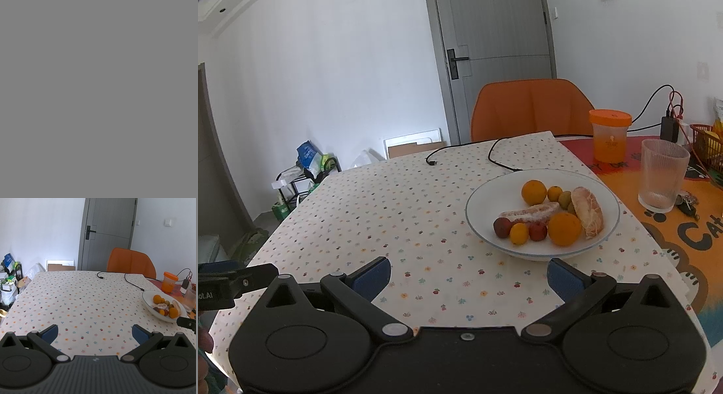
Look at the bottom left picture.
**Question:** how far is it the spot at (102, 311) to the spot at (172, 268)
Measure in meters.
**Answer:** About 1.112 m apart.

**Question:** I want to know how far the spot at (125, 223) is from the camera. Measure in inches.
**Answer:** Looks like 64.1 in.

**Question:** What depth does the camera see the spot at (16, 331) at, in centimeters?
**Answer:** About 22.6 cm from the camera.

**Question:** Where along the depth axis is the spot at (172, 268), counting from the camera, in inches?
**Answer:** Depth: 40.3 in.

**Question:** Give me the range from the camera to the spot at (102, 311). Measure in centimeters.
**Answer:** 36.0 cm or so.

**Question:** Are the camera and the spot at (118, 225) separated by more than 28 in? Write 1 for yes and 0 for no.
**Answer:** 1

